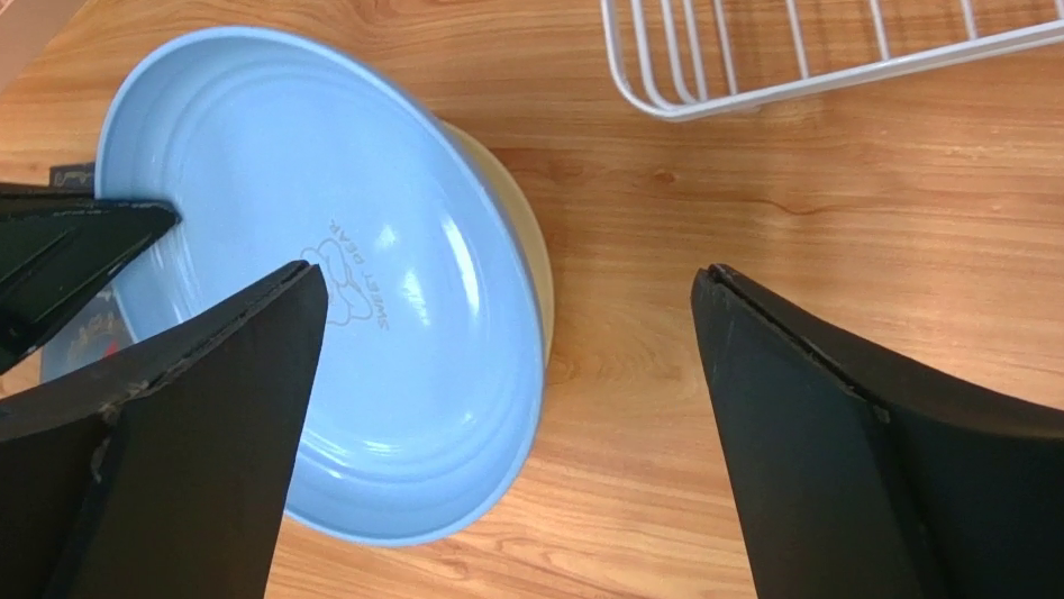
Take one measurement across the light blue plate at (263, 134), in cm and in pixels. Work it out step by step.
Real size: about 18.8 cm
Edges: (140, 64), (509, 484)
Apparent size = sqrt((509 - 140)^2 + (484 - 64)^2) = 559 px
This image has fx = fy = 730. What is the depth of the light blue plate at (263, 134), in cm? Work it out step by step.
Depth = focal length * real size / apparent size = 730 * 18.8 / 559 = 24.6 cm
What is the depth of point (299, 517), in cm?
27.5
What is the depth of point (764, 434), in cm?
10.8
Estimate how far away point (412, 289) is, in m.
0.252
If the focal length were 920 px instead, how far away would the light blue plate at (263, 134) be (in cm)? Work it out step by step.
Depth = focal length * real size / apparent size = 920 * 18.8 / 559 = 30.9 cm
